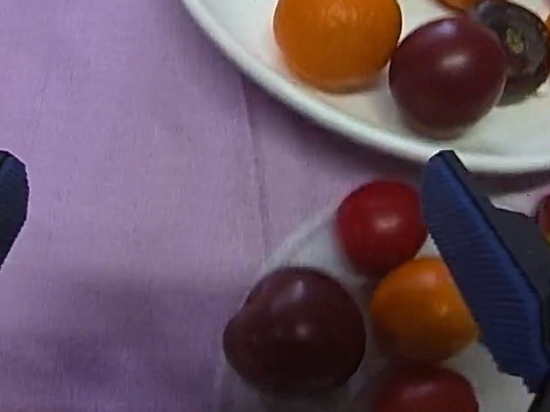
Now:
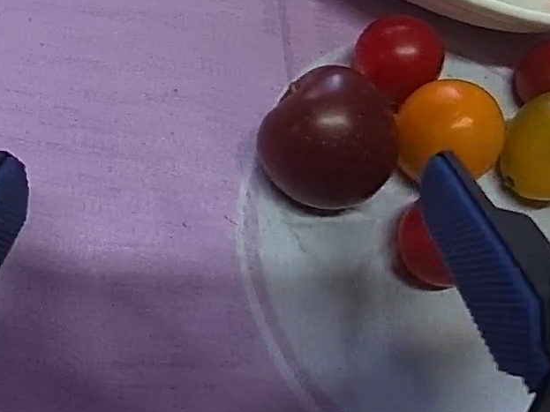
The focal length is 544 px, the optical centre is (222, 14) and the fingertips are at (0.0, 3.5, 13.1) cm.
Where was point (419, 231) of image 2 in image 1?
out of view
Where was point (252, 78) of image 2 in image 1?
[228, 256]
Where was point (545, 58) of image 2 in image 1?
out of view
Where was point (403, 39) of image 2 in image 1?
[384, 211]
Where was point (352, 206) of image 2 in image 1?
[323, 389]
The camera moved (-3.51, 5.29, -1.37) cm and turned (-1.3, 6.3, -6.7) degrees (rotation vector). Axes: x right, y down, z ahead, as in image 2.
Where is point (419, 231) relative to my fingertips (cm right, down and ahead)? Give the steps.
In image 1: out of view, so can't triangulate
Depth ~ 13.2 cm
Right of the camera ~ 5.3 cm
Down from the camera ~ 5.9 cm
From the fingertips = (right, down, depth) - fingertips = (5.3, 5.9, 13.2) - (0.0, 3.5, 13.1) = (5.3, 2.4, 0.1) cm
Between the fingers? no
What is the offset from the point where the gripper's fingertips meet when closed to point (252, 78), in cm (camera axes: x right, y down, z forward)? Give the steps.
In image 1: (228, 256)
Lens distortion: too large to triangulate
Depth ~ 17.6 cm
Right of the camera = (x - centre x) * depth / focal length = (252 - 222) * 17.6 / 544 = 1.0 cm
Down from the camera = (y - centre y) * depth / focal length = (78 - 14) * 17.6 / 544 = 2.1 cm
From the fingertips = (right, down, depth) - fingertips = (1.0, 2.1, 17.6) - (0.0, 3.5, 13.1) = (1.0, -1.4, 4.5) cm
Between the fingers? no
